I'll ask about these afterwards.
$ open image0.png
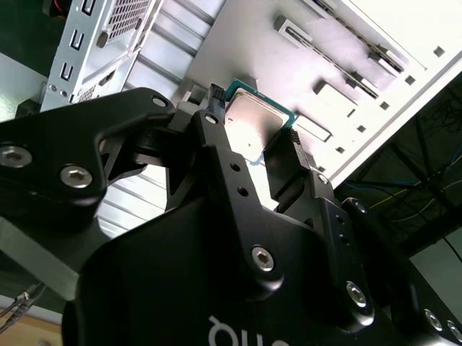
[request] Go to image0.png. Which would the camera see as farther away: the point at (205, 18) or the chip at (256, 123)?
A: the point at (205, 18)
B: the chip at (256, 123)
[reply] A
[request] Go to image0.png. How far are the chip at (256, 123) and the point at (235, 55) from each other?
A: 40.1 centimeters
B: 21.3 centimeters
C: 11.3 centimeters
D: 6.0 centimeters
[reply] B
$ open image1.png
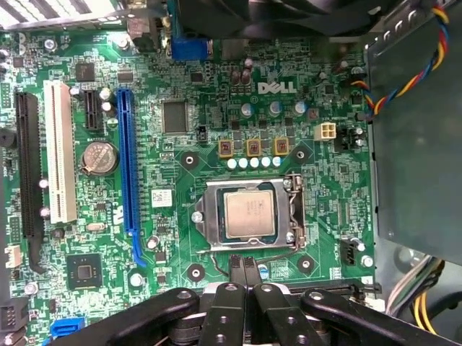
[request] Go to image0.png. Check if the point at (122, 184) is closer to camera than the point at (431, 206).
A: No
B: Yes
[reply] B
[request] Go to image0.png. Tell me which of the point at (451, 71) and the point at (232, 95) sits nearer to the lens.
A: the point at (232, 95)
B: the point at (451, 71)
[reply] A
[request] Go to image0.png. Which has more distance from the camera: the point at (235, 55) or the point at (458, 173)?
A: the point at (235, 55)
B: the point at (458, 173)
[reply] B
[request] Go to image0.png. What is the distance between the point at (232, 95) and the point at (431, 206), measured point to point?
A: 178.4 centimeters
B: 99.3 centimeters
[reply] A
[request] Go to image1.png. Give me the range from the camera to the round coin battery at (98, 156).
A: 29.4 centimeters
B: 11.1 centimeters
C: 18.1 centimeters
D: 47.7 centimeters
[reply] C
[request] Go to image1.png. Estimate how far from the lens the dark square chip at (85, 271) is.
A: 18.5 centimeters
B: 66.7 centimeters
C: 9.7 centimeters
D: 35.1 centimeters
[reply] A
